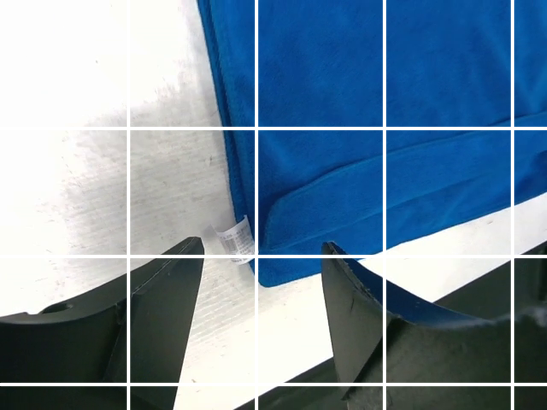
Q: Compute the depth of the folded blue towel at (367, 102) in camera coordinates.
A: 214 mm
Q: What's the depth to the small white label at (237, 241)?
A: 198 mm
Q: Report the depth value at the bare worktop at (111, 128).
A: 165 mm
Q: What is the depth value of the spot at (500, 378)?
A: 38 mm
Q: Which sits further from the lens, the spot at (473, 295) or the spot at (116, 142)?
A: the spot at (473, 295)
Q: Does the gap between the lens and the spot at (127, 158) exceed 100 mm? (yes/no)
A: yes
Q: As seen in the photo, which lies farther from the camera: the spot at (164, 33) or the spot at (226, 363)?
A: the spot at (226, 363)
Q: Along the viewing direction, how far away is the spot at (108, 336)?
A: 68 mm
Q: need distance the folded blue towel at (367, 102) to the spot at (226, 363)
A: 200 mm
